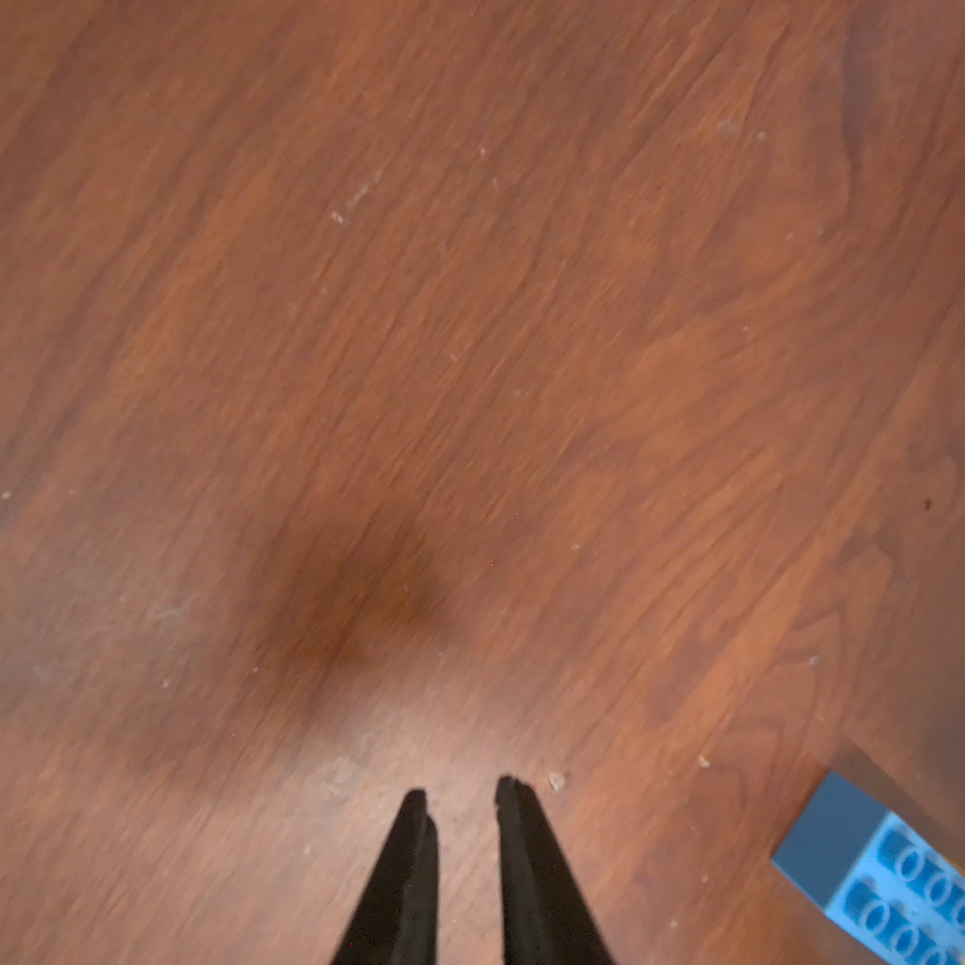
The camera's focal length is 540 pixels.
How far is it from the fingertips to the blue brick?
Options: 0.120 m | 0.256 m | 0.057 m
0.120 m
